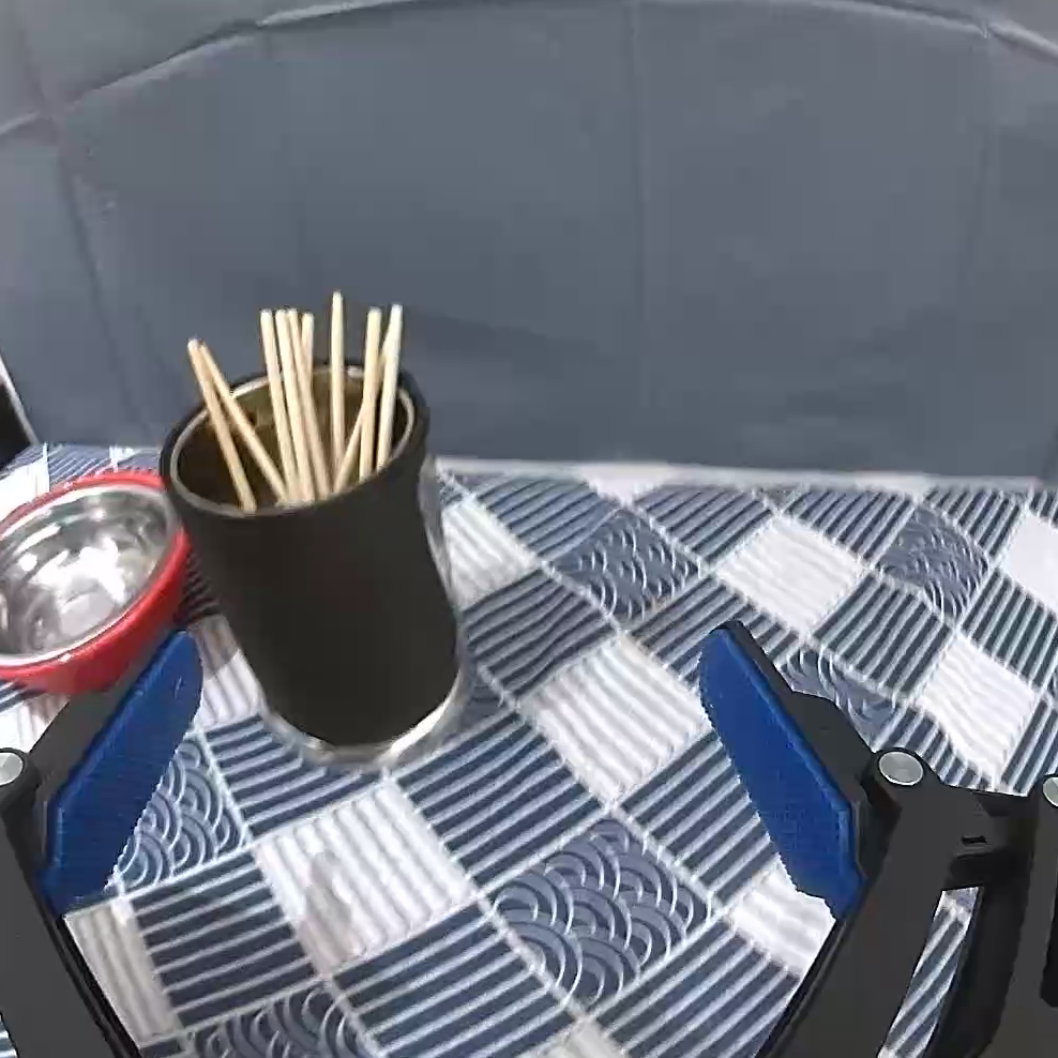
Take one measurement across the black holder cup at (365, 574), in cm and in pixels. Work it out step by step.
Physical size ≈ 9.4 cm
Edge pixels: (218, 598), (447, 561)
Size in the image = √((447 − 218)² + (598 − 561)²) = 232 px
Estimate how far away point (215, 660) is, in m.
0.36
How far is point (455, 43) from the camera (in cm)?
30.6
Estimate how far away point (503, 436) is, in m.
0.46
